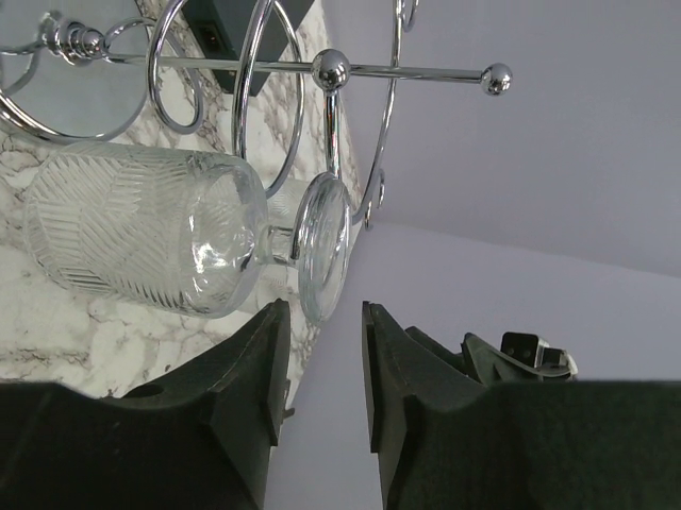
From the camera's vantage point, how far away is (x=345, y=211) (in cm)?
17.5

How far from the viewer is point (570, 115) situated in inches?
26.95

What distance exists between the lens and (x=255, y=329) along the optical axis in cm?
11.3

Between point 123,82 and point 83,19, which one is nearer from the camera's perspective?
point 83,19

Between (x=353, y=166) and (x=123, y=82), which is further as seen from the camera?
(x=353, y=166)

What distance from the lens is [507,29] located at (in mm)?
601

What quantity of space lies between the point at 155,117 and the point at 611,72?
2.052 feet

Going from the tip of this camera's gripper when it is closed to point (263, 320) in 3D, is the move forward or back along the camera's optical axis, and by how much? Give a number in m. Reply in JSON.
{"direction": "back", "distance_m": 0.026}

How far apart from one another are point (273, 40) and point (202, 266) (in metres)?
0.412

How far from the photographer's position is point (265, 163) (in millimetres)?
594

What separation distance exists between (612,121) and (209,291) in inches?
29.34

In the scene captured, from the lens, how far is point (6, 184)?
28.7 cm

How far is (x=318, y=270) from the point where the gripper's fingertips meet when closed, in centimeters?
1.9

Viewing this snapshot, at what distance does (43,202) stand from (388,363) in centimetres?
14.4

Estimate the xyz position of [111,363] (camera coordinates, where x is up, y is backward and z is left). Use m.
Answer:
(-0.102, -0.407, 0.229)

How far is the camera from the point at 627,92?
2.041ft

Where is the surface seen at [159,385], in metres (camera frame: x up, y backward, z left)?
(-0.023, -0.077, 0.034)

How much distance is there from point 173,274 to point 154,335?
354 mm

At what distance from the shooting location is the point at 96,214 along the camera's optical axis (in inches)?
5.82

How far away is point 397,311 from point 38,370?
76.4 centimetres

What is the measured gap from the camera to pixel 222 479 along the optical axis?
0.247 feet

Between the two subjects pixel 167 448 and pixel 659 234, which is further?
pixel 659 234

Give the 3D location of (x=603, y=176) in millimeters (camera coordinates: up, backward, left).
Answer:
(155, -768, -483)

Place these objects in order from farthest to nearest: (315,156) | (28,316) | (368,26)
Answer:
(315,156) > (368,26) > (28,316)

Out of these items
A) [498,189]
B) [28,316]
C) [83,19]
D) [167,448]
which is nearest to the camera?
[167,448]

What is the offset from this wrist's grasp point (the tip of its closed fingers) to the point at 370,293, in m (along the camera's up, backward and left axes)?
(-0.065, -0.886, -0.073)

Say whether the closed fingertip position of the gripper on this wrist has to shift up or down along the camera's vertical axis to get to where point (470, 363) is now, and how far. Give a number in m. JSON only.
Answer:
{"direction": "down", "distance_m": 0.058}
